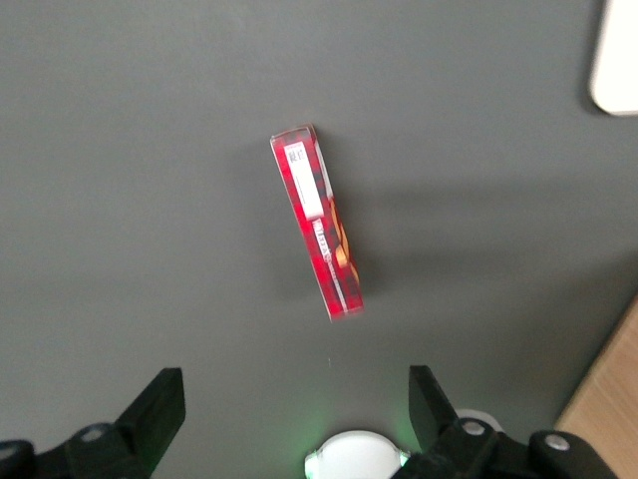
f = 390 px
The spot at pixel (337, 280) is 0.07 m above the tabletop.
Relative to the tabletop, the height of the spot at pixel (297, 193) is 0.08 m.
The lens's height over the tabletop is 0.48 m.
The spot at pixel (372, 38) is 0.00 m above the tabletop.
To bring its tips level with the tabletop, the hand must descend 0.35 m.
